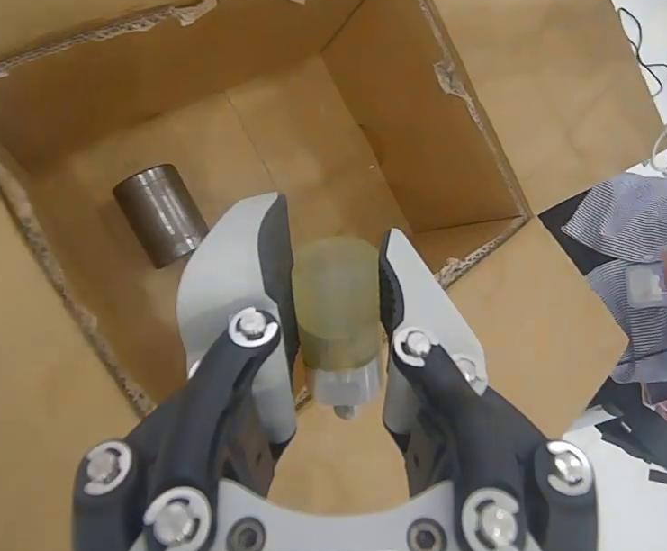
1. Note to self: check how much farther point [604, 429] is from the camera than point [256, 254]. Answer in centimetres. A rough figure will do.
82cm.
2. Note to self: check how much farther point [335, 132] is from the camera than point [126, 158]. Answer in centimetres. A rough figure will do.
8cm.
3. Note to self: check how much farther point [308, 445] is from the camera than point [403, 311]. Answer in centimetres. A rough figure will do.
14cm.
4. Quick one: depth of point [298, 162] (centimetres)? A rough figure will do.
42cm.
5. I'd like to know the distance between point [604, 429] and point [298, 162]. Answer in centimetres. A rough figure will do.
92cm.
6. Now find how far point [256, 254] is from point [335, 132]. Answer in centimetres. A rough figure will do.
37cm.
